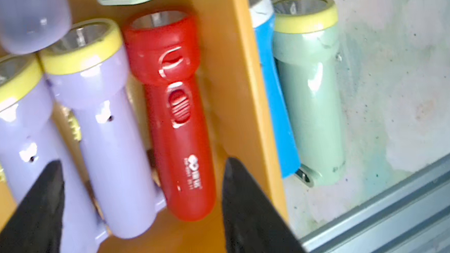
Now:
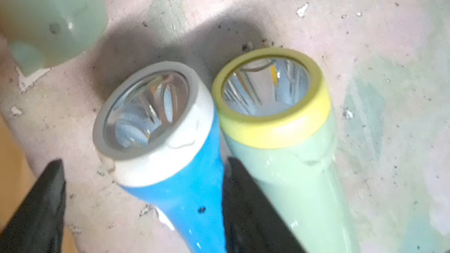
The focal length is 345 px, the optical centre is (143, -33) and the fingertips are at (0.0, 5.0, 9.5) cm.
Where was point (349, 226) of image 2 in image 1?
[341, 117]
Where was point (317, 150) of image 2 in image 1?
[329, 39]
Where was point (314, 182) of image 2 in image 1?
[326, 65]
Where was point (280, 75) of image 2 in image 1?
[305, 3]
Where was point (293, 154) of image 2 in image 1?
[316, 37]
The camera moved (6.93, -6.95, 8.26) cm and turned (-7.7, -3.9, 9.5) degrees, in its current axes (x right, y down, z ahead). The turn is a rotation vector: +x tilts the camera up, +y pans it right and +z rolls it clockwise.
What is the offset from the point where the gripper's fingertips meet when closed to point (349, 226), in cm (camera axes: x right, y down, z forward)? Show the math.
Match in image 1: (341, 117)
Lens distortion: small
Corrected for the turn = (341, 117) rotated by (7.7, 3.9, -9.5) degrees = (383, 34)
Disparity in y = 34 − 226 = -192 px
Pixels from centre = 34 − (-33) = 67 px
Depth = (focal length × move down − pixels from centre × move ahead) ÷ disparity = (345 × (-6.95) − 67 × 8.26) ÷ (-192) = (-2397.75 − 553.42) ÷ (-192) = -2951.17 ÷ (-192) = 15.4 cm
Right of the camera ≈ 9.3 cm
Down from the camera ≈ 10.8 cm
Offset = (right, down, depth) − fingertips = (9.3, 10.8, 15.4) − (0.0, 5.0, 9.5) = (9.3, 5.8, 5.9) cm
Between the fingers? no
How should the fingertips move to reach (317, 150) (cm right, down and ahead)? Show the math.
Match in image 1: (329, 39)
Lens distortion: small
Corrected for the turn = (329, 39) rotated by (7.7, 3.9, -9.5) degrees = (364, -40)
Disparity in y = -40 − 150 = -190 px
Pixels from centre = -40 − (-33) = -7 px
Depth = (focal length × move down − pixels from centre × move ahead) ÷ disparity = (345 × (-6.95) − (-7) × 8.26) ÷ (-190) = (-2397.75 − (-57.82)) ÷ (-190) = -2339.93 ÷ (-190) = 12.3 cm
Right of the camera ≈ 6.2 cm
Down from the camera ≈ 6.1 cm
Offset = (right, down, depth) − fingertips = (6.2, 6.1, 12.3) − (0.0, 5.0, 9.5) = (6.2, 1.1, 2.8) cm
Between the fingers? no
